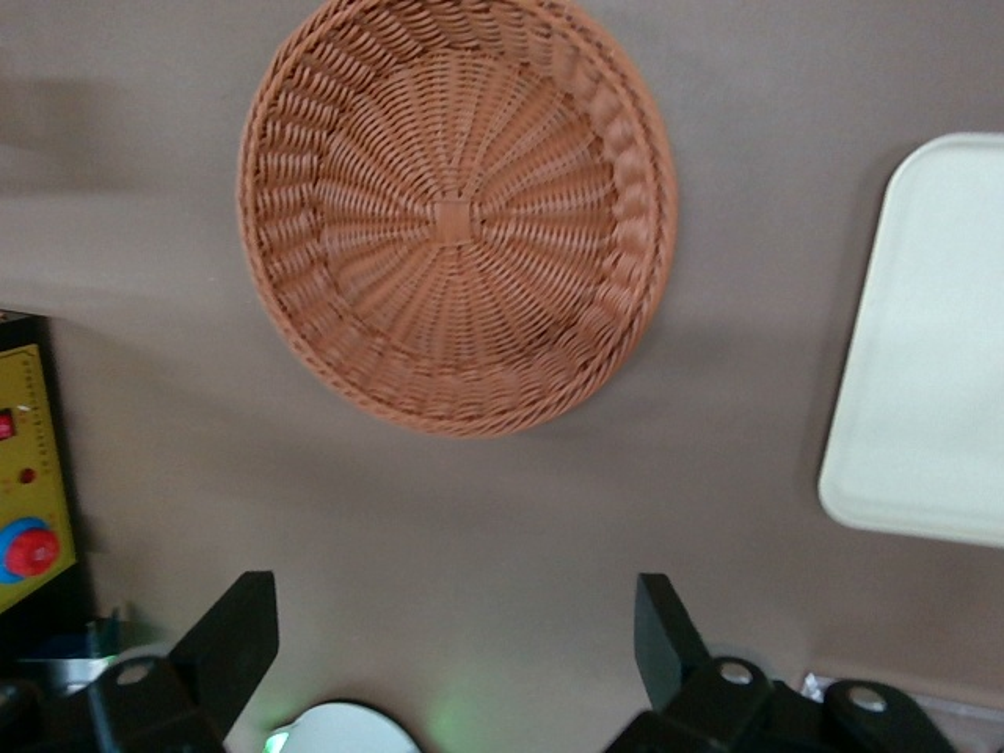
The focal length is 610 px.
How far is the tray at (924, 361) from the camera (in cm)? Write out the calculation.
Actual span ≈ 26.6 cm
Opposite edges: (909, 154), (909, 535)
Apparent span = 535 - 154 = 381 px
Depth = focal length * actual span / apparent span = 610 * 26.6 / 381 = 42.6 cm
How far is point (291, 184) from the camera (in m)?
0.430
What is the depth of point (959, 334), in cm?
39.8
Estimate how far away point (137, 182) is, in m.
0.486
